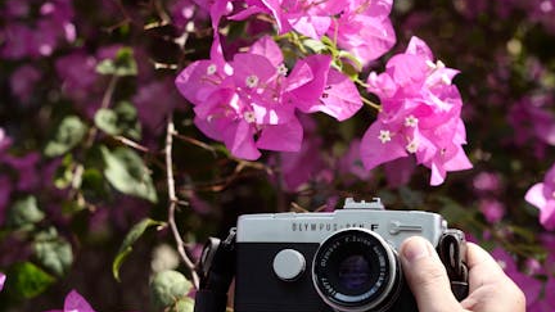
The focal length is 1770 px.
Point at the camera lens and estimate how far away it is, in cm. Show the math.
Location: (356, 272)
Endpoints: (321, 243), (391, 302)
Apparent size = √((391 − 321)² + (302 − 243)²) = 92 px
Actual size ≈ 5.0 cm
Depth = focal length × actual size ÷ apparent size = 1770 × 5.0 ÷ 92 = 96.2 cm
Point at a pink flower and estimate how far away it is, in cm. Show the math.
Location: (416, 114)
Endpoints: (410, 40), (432, 182)
Apparent size = √((432 − 410)² + (182 − 40)²) = 144 px
Actual size ≈ 8.6 cm
Depth = focal length × actual size ÷ apparent size = 1770 × 8.6 ÷ 144 = 105.7 cm
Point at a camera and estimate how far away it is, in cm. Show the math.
Location: (337, 265)
Endpoints: (237, 275), (463, 252)
Apparent size = √((463 − 237)² + (275 − 252)²) = 227 px
Actual size ≈ 12.5 cm
Depth = focal length × actual size ÷ apparent size = 1770 × 12.5 ÷ 227 = 97.5 cm
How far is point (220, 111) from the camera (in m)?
1.033
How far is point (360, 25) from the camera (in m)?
1.049
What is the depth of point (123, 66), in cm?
130.4
